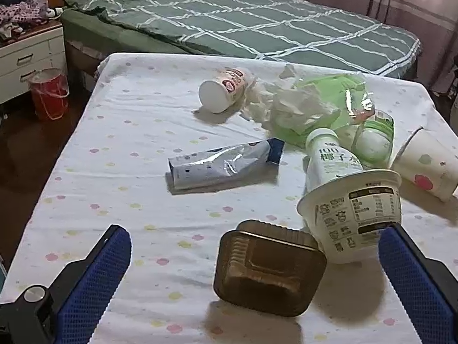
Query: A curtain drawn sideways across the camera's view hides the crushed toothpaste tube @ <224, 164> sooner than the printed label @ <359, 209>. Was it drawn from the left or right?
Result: left
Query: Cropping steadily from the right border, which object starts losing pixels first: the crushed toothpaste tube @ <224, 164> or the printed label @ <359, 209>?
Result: the printed label
